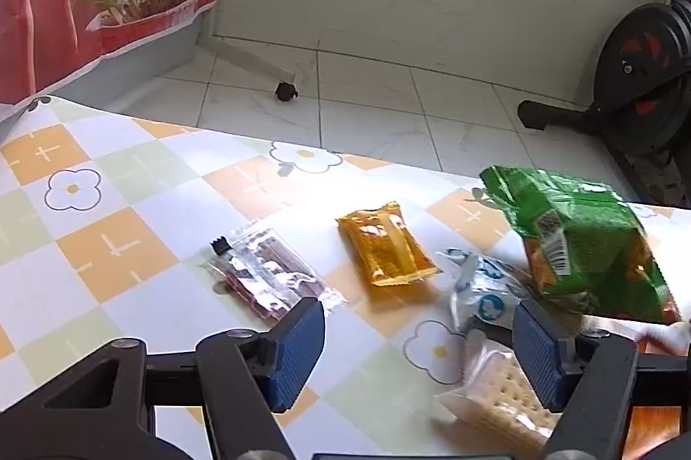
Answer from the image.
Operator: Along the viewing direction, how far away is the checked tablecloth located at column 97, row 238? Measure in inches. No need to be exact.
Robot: ~10 in
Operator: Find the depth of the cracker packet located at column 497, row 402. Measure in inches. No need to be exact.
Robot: ~10 in
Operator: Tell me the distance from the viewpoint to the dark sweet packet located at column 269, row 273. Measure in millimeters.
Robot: ~277 mm
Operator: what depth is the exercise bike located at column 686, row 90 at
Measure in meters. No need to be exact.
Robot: ~1.21 m
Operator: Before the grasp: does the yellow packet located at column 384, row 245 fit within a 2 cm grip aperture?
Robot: No
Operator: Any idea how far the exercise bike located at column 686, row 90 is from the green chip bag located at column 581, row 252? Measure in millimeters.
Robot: ~1149 mm
